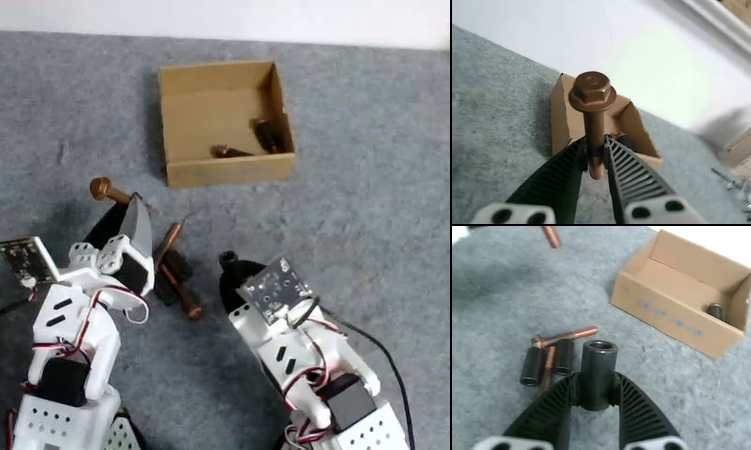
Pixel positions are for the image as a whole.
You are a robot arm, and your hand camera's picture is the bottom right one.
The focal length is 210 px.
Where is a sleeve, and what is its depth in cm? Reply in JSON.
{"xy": [598, 368], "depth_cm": 11.0}
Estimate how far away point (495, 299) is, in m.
0.251
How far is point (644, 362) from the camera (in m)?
0.234
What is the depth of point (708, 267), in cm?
32.7
